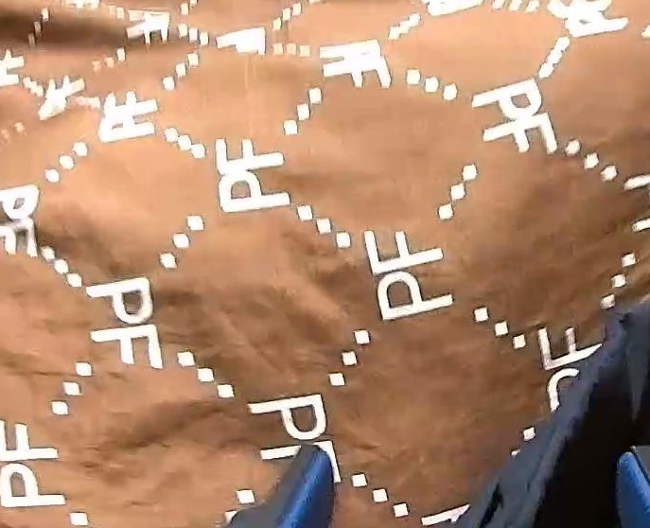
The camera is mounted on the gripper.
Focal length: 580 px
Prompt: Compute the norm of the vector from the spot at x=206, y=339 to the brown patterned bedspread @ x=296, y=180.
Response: ~6.2cm

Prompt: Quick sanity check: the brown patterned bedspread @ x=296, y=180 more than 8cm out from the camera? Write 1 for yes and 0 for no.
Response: 1

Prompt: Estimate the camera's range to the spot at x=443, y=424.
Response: ~18.3cm

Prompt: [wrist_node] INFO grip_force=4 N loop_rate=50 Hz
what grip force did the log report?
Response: 4 N

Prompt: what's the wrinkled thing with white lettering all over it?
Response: It's a piece of brown fabric, possibly a bedspread or sheet.

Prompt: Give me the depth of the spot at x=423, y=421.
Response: ~18.4cm

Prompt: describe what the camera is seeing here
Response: A brown cloth printed with white letters and dotted lines fills the view, with dark fabric at the lower right and blue-and-dark gripper tips along the bottom edge.

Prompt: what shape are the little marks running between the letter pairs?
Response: They're small squares.

